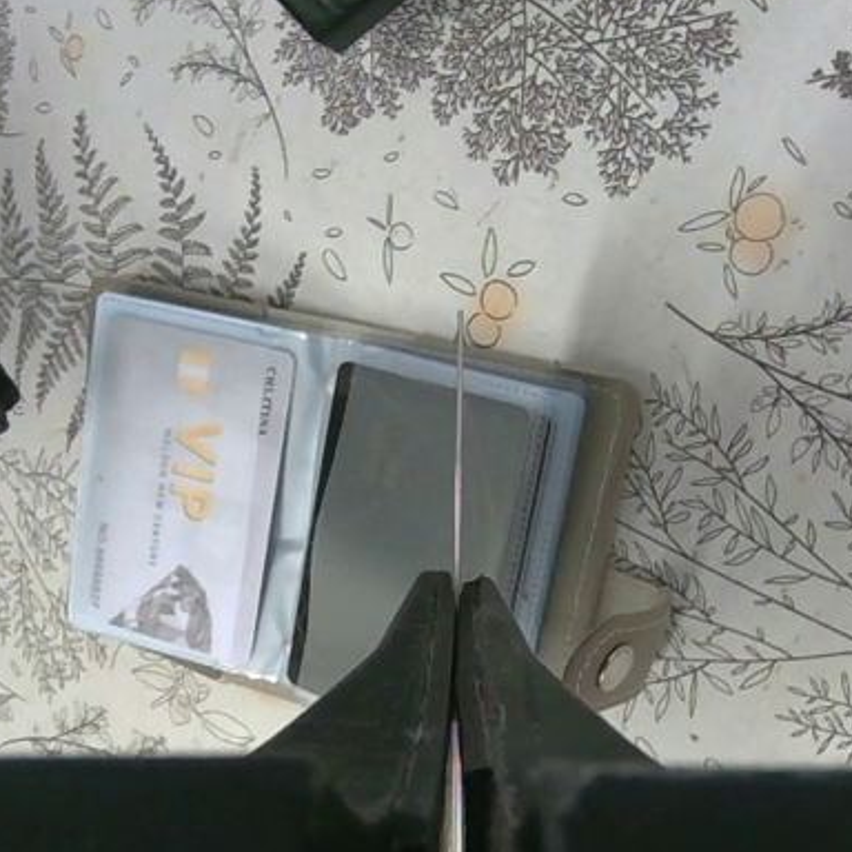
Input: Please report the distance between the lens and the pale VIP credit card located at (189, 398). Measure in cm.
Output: 24.9 cm.
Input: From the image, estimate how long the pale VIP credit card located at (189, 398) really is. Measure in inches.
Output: 3.4 in.
